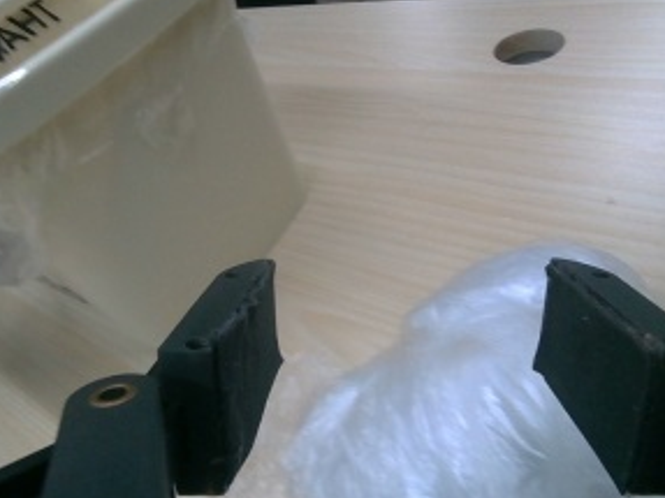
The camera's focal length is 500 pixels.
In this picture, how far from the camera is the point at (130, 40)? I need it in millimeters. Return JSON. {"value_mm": 204}
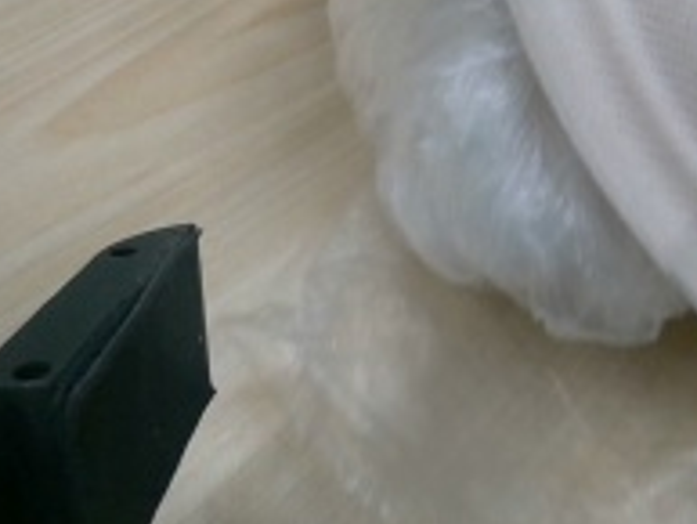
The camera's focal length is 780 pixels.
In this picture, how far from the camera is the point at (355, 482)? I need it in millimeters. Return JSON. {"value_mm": 137}
